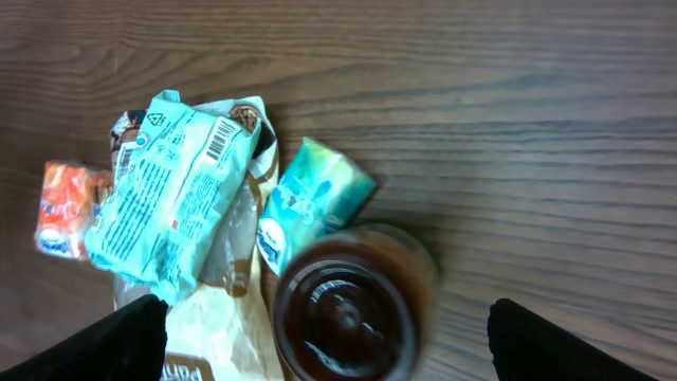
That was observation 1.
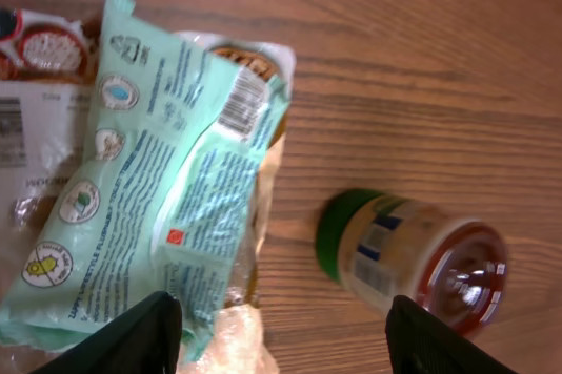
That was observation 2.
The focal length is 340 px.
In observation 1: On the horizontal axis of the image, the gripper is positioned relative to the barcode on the right.
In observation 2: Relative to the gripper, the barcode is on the left.
